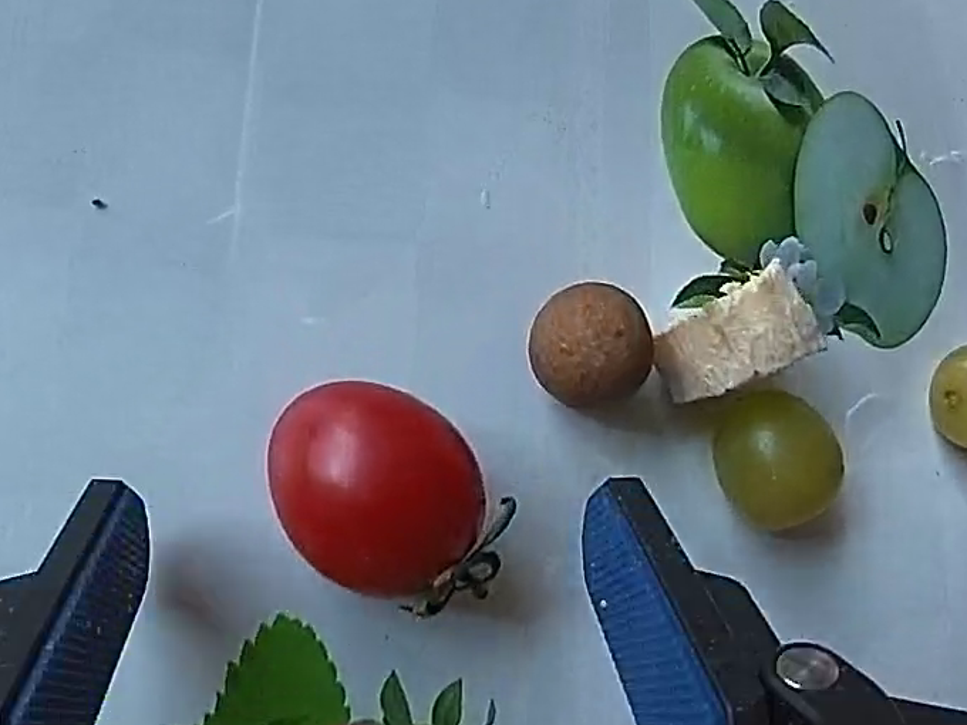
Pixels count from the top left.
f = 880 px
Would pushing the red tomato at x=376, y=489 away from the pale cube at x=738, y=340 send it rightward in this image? No
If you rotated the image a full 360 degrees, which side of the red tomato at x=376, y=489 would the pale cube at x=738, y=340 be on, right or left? Right
